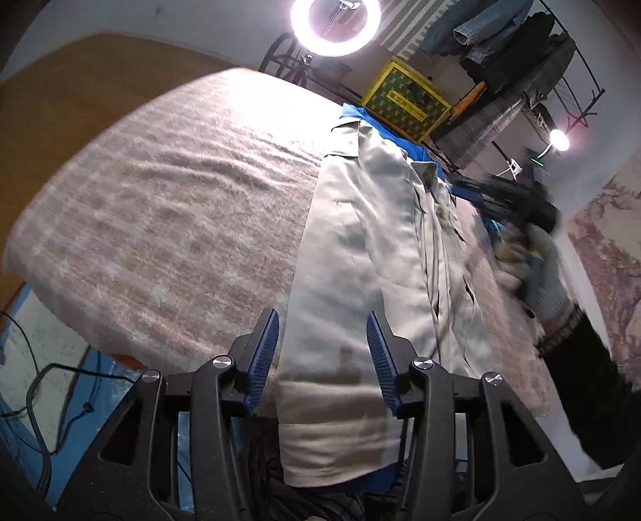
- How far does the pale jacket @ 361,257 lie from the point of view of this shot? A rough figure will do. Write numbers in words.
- twenty-two centimetres
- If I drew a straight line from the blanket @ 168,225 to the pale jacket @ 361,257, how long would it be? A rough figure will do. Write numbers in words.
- eighteen centimetres
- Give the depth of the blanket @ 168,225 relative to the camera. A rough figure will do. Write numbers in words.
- eighteen centimetres
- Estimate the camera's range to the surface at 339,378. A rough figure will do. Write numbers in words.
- fifteen centimetres
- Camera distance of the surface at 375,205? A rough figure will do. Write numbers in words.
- thirty-one centimetres
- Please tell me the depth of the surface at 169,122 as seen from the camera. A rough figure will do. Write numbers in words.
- twenty-six centimetres
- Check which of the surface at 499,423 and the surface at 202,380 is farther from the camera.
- the surface at 202,380
